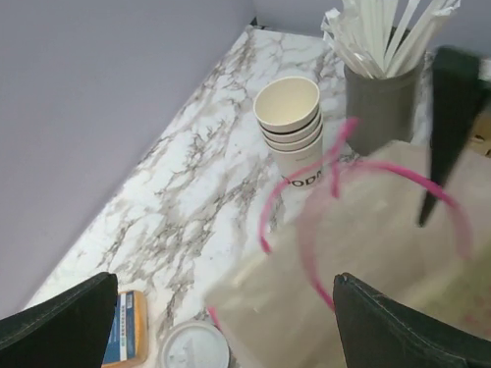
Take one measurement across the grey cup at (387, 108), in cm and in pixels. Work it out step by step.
Real size ≈ 9.6 cm
Edges: (345, 111), (414, 107)
Apparent size = √((414 − 345)² + (111 − 107)²) = 69 px
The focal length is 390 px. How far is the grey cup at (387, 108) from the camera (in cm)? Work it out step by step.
Depth = focal length × real size ÷ apparent size = 390 × 9.6 ÷ 69 = 54.3 cm
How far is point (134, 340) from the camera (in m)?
0.53
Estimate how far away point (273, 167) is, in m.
0.66
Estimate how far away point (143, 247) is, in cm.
64.9
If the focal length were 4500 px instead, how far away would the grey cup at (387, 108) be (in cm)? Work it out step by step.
Depth = focal length × real size ÷ apparent size = 4500 × 9.6 ÷ 69 = 626.1 cm
